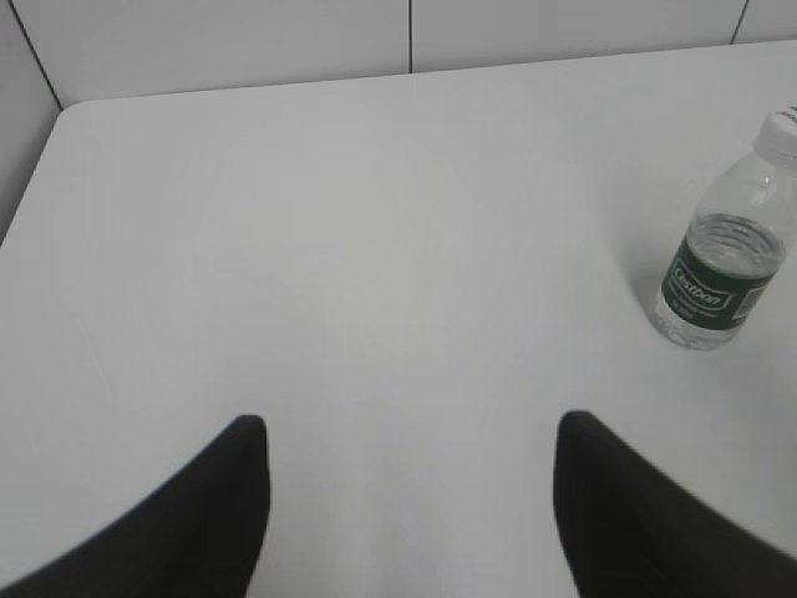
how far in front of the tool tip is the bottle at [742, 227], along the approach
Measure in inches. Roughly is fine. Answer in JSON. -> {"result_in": 10}
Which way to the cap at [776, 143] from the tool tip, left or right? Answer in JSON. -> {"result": "right"}
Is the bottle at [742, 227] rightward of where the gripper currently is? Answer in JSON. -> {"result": true}
